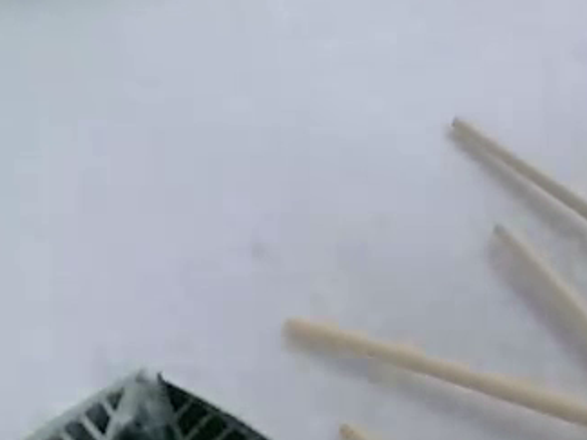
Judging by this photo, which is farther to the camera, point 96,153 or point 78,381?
point 96,153

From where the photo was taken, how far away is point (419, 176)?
0.267 meters

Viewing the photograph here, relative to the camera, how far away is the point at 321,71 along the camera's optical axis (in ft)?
1.009

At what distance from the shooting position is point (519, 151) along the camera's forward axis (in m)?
0.266

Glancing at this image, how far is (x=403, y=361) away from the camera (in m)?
0.225

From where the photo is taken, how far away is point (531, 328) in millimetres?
227

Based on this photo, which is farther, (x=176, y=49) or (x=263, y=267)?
(x=176, y=49)

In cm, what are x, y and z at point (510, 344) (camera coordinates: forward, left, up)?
(22.5, -5.7, -3.3)

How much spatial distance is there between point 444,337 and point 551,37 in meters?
0.124

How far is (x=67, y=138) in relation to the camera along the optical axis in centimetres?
31.3

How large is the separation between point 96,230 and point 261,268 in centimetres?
6.4

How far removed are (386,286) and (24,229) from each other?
0.132m

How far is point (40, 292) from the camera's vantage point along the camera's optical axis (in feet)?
0.873

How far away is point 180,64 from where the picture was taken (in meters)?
0.327

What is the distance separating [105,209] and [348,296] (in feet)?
0.314

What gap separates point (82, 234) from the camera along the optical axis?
27.9 cm

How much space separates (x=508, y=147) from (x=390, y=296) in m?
0.065

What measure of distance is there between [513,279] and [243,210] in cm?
8.7

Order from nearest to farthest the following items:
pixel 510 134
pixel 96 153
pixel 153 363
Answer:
pixel 153 363
pixel 510 134
pixel 96 153

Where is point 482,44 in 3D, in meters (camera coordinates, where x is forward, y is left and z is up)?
(0.299, -0.066, 0.061)

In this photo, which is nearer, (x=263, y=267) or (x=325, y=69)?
(x=263, y=267)

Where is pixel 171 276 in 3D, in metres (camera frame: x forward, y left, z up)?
(0.260, 0.039, -0.018)

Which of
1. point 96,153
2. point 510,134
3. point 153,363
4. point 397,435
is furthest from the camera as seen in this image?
point 96,153
